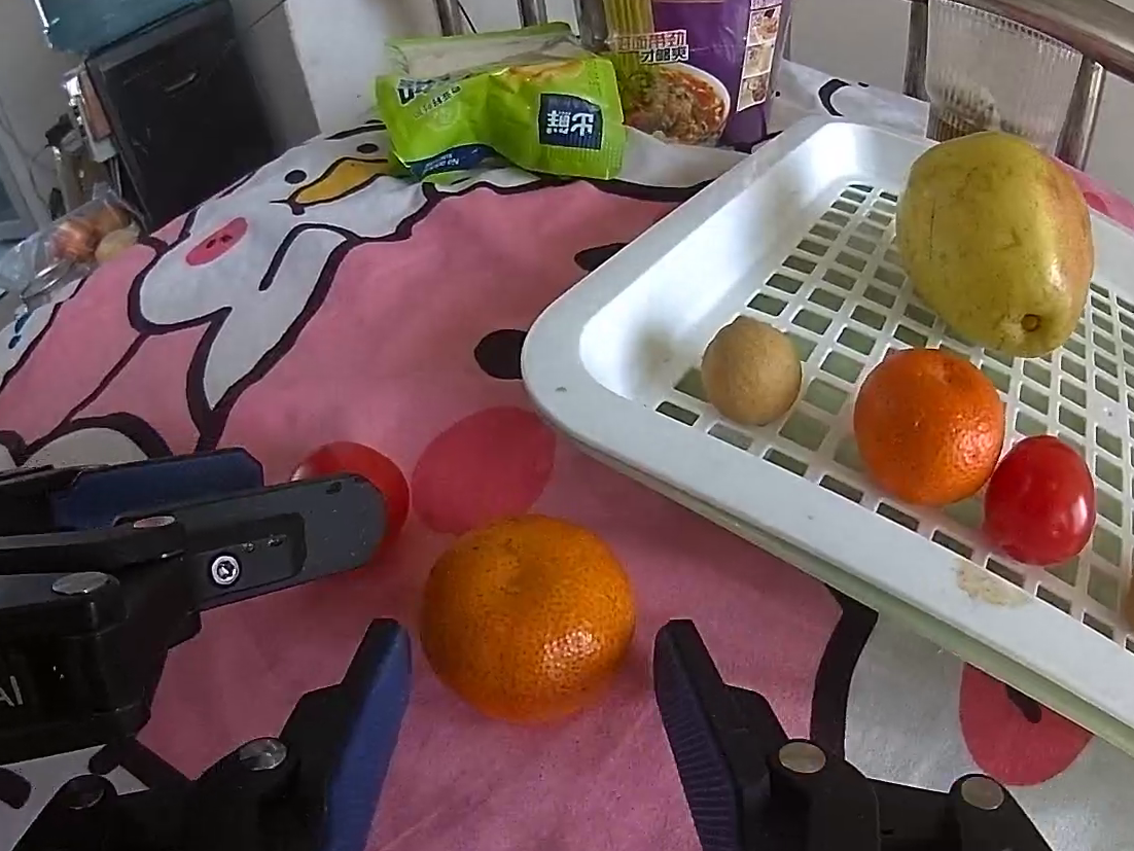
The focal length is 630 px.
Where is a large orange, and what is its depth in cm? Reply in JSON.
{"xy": [527, 609], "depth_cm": 10.7}
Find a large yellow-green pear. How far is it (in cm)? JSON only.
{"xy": [990, 219], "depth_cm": 12.9}
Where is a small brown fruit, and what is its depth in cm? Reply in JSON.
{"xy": [749, 362], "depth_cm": 13.8}
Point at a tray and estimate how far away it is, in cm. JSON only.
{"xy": [789, 242], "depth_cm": 21.1}
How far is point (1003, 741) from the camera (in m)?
0.101
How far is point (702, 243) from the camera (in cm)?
17.7
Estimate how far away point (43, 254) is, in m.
0.686
